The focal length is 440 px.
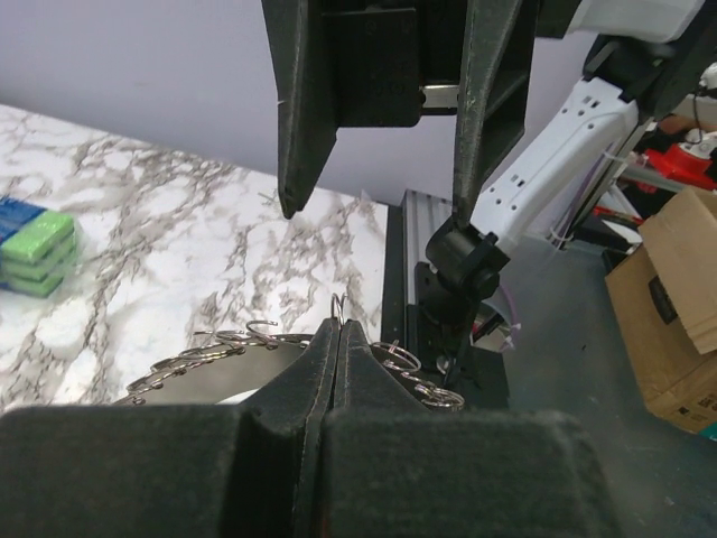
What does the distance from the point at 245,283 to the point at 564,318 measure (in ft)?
1.538

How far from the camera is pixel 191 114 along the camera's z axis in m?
0.743

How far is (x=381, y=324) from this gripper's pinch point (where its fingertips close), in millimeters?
416

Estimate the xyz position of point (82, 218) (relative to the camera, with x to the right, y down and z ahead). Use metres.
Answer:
(-0.362, -0.073, 0.563)

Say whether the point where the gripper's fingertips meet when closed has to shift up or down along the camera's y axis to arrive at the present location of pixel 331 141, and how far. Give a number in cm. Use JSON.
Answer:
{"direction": "up", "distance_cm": 7.5}

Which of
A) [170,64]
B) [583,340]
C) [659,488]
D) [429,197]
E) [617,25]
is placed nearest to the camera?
[617,25]

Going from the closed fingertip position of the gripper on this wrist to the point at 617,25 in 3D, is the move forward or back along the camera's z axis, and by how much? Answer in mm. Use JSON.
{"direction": "forward", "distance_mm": 189}

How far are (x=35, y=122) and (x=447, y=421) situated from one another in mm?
879

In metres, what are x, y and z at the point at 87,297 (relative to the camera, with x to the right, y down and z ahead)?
(-0.300, 0.025, 0.477)

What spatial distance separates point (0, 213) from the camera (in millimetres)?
446

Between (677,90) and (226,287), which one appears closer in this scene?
(677,90)

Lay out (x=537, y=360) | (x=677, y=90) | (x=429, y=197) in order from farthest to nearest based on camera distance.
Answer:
(x=429, y=197), (x=537, y=360), (x=677, y=90)

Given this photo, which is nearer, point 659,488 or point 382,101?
point 382,101

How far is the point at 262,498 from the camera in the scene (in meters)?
0.046

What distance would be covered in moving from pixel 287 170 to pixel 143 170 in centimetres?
61.9

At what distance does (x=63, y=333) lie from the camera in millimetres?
438

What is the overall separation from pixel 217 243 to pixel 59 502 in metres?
0.593

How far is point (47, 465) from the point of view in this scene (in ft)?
0.101

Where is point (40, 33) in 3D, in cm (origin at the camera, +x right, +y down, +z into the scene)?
(-50.1, -37.7, 67.9)

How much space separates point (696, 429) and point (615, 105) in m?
0.405

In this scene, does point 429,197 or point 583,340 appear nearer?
point 583,340

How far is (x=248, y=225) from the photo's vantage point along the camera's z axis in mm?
639

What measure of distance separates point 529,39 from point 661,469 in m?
0.539

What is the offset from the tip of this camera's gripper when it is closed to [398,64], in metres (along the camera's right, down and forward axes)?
(0.022, -0.108, 0.036)

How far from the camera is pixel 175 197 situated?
641 millimetres

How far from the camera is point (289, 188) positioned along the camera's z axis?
0.488 ft

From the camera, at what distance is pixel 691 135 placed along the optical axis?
4.188 feet
